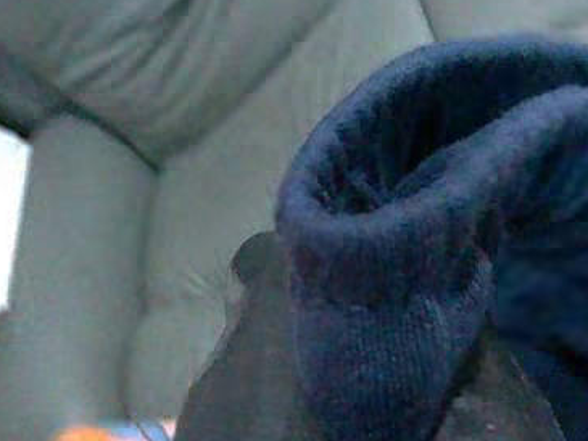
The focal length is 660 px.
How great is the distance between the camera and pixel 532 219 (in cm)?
7.6

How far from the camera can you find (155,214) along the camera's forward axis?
981 mm

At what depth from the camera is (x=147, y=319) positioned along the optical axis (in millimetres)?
876

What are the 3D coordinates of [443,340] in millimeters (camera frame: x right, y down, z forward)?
(12, 10, 55)

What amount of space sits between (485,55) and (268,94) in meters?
0.813

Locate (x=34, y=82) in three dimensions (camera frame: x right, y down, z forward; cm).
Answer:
(-39.4, -20.9, 98.8)

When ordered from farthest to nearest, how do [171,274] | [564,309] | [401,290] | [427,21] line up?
[171,274] > [427,21] > [564,309] > [401,290]

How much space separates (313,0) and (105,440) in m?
0.579

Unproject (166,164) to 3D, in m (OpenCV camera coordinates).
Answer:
(-0.198, -0.086, 1.012)

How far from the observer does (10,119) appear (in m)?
1.062

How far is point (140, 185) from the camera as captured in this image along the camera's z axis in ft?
3.296

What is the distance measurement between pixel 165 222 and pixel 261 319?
2.973 feet

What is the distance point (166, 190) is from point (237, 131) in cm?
16.7

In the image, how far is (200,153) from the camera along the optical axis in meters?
0.943

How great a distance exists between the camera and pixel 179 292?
86.3 cm

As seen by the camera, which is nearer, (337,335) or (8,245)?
(337,335)

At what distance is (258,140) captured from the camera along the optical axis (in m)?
0.843

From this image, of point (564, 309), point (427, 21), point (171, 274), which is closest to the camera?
point (564, 309)

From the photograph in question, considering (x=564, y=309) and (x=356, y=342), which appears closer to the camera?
(x=356, y=342)

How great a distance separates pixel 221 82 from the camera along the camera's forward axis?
0.892 meters

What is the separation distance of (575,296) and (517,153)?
0.129 feet

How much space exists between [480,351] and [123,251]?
0.911 metres

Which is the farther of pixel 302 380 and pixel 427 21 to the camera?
pixel 427 21
